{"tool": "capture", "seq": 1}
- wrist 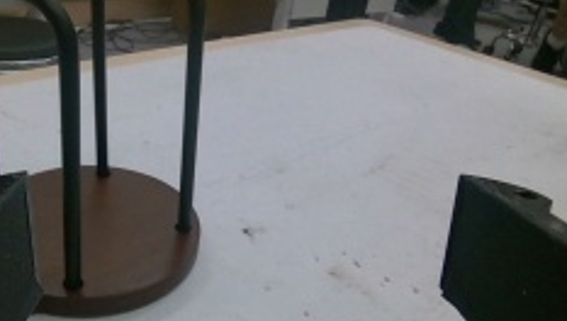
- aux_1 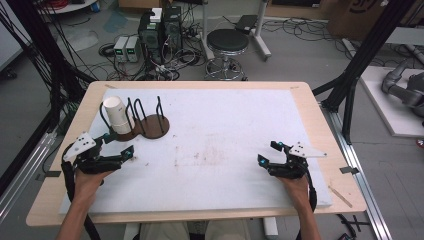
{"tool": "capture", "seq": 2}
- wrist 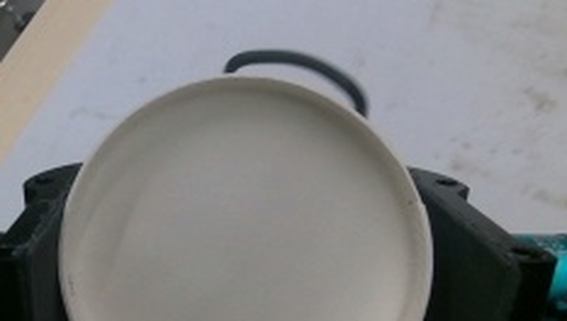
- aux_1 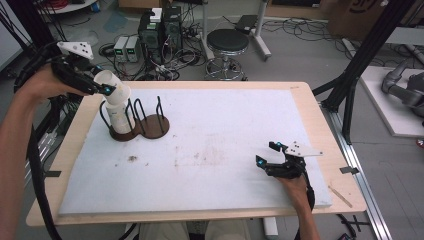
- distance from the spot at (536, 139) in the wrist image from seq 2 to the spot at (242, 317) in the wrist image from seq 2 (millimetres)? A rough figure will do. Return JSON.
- {"result_mm": 339}
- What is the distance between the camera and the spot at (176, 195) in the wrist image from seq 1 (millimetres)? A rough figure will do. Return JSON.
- {"result_mm": 278}
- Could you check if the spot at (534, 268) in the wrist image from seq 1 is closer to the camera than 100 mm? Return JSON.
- {"result": true}
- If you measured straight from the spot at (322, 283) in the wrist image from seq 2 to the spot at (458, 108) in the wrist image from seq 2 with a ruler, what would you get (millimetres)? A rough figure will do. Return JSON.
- {"result_mm": 325}
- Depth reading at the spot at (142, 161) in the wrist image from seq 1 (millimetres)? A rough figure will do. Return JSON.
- {"result_mm": 325}
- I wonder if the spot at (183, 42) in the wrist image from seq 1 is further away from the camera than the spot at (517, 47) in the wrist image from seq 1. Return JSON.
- {"result": false}
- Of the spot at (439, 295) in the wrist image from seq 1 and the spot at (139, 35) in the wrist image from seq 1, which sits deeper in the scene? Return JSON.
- {"result": "spot at (139, 35) in the wrist image from seq 1"}
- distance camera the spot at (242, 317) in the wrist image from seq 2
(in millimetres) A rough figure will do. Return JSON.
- {"result_mm": 82}
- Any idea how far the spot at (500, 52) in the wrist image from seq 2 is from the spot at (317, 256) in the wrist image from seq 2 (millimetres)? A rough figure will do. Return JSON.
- {"result_mm": 362}
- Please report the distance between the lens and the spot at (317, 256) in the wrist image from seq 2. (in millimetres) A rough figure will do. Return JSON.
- {"result_mm": 86}
